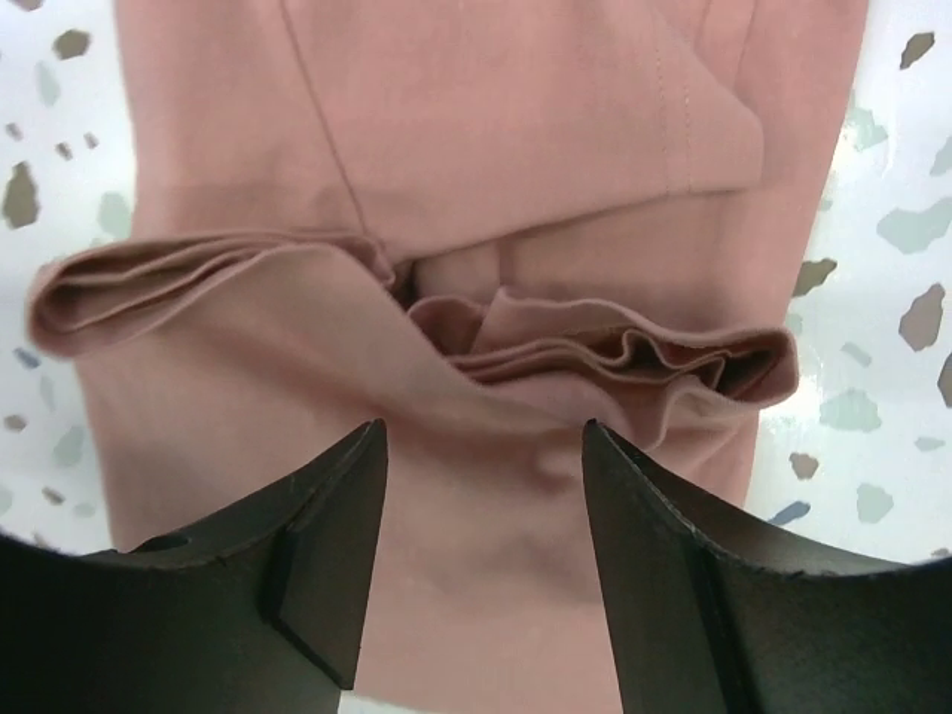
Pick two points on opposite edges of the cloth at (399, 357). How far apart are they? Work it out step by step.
Real span ~ 20.3 cm
Endpoints: (70, 357), (795, 357)
Span in the image = 795 - 70 = 725 px
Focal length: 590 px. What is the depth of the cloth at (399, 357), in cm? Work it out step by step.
Depth = focal length * real span / span in the image = 590 * 20.3 / 725 = 16.5 cm
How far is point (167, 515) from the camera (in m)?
0.206
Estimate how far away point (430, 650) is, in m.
0.199
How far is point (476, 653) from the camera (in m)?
0.196
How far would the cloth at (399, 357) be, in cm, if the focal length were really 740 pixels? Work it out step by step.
Depth = focal length * real span / span in the image = 740 * 20.3 / 725 = 20.7 cm
